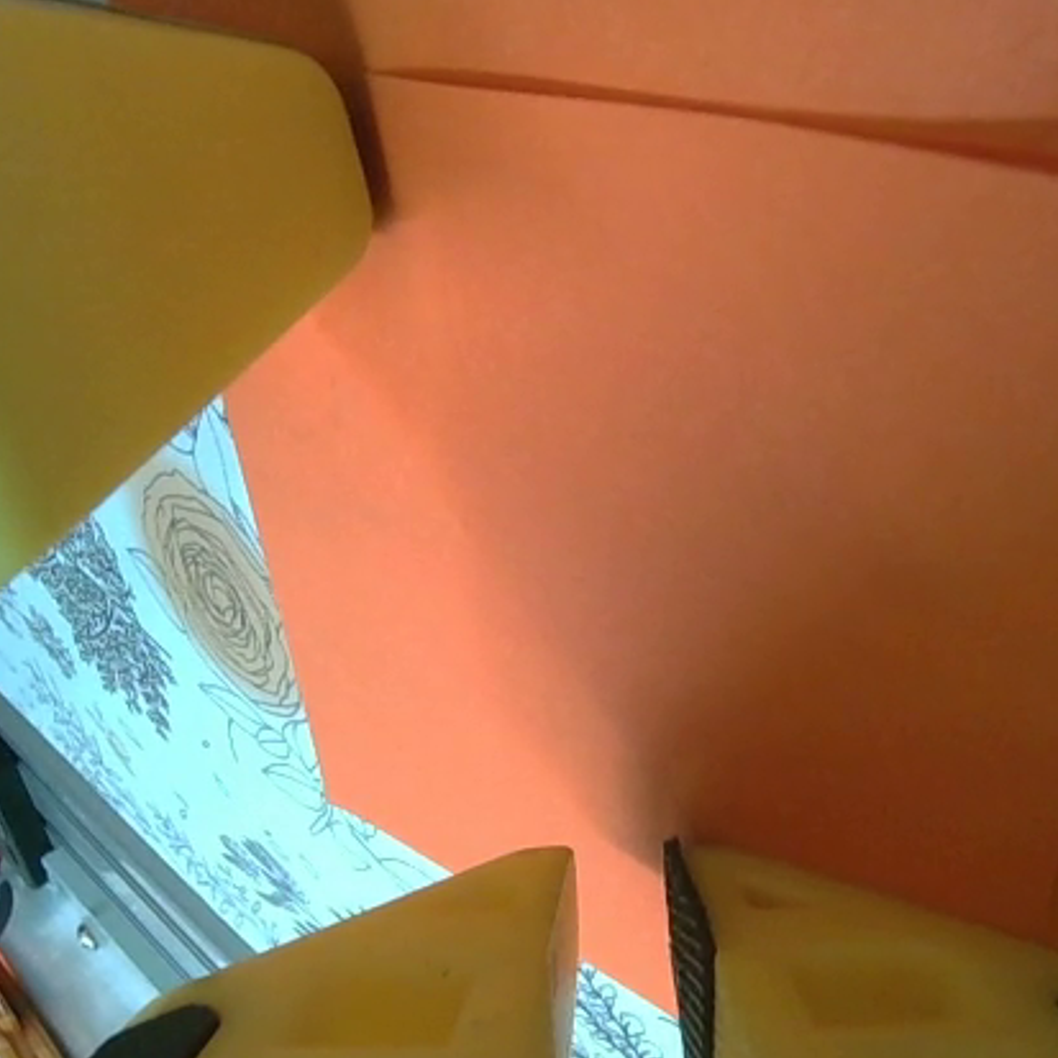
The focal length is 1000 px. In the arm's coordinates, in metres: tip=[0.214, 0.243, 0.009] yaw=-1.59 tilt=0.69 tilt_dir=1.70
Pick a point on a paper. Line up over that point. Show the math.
Paper: at (746, 457)
Spot straight below the gripper: (654, 869)
Error right in the picture ≈ 0.008 m
Error up in the picture ≈ 0.047 m
Picture right, in the arm's axes = (cos(yaw), sin(yaw)) = (cos(-1.59), sin(-1.59)) = (-0.019, -1.000)
Picture up, in the arm's axes = (-sin(yaw), cos(yaw)) = (1.000, -0.019)
Move = error right × picture right + error up × picture up = 0.008 × (-0.019, -1.000) + 0.047 × (1.000, -0.019) = (0.047, -0.009) m
New position = tip + move = (0.214, 0.243) + (0.047, -0.009) = (0.261, 0.234) m
Distance to move = √(0.047² + (-0.009)²) = 0.048 m
Already lined up (within 0.02 m)? 0.048 ≥ 0.02, so no
